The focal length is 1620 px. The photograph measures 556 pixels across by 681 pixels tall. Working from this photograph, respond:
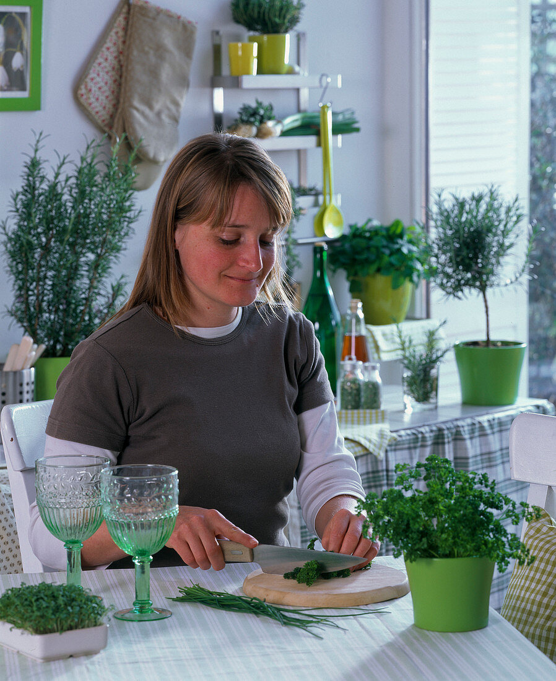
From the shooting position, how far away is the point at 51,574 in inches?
83.8

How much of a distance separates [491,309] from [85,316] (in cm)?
215

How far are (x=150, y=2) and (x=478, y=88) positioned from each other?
154 centimetres

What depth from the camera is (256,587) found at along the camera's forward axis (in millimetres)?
1961

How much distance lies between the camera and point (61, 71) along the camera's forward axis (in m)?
4.38

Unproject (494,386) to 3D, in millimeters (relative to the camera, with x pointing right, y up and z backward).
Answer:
(626, -133, -4680)

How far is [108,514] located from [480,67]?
415 centimetres

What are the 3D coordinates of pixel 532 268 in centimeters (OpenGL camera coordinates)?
(96, 27, -612)

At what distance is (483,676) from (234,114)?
359cm

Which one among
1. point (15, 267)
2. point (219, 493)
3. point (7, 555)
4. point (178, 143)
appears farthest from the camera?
point (178, 143)

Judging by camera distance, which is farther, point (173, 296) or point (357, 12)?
point (357, 12)

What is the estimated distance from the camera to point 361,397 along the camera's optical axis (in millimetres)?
4291

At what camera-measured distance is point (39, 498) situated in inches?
73.8

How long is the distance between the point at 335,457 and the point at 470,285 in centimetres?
222

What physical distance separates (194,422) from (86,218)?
5.12 ft

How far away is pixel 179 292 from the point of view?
2.60 metres

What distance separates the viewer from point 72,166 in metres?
4.45

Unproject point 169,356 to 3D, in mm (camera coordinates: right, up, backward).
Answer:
(-169, -25, -2530)

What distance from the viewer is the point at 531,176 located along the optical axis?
6.06 m

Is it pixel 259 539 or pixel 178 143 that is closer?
pixel 259 539

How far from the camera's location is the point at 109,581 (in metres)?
2.09

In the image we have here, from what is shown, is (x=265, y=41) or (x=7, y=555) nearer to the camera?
(x=7, y=555)

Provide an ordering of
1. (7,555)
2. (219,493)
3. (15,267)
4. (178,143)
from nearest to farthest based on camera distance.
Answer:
(219,493) → (7,555) → (15,267) → (178,143)
